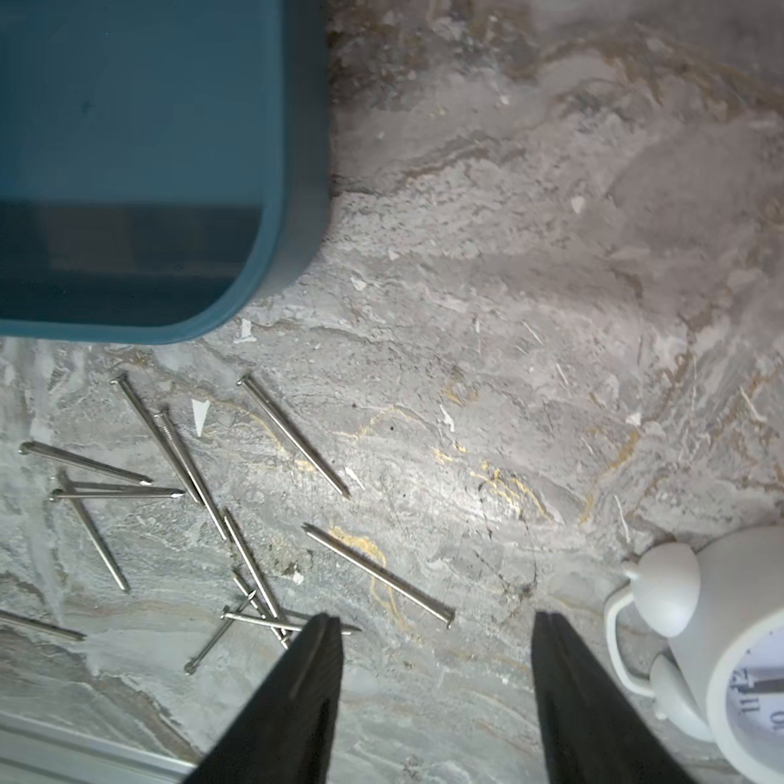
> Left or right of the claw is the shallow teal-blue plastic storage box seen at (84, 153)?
left
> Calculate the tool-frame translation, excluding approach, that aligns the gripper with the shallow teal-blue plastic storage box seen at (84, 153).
left: 0.16 m, up: 0.09 m
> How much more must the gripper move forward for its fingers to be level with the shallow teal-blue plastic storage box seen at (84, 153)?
0.16 m
